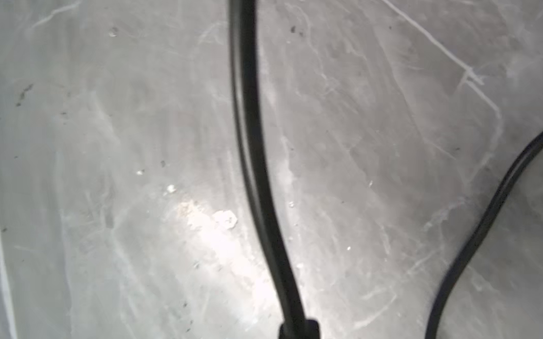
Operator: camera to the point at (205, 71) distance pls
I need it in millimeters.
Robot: Somewhere near 192 mm.
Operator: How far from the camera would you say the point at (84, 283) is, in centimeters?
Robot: Estimated at 22.1 cm.
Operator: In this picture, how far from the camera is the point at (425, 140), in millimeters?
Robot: Its depth is about 159 mm.
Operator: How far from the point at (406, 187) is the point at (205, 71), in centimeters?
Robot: Looks like 11.9 cm.
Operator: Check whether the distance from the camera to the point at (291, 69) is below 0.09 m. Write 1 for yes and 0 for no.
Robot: 0
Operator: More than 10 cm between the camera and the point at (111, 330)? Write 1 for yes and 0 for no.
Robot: 1
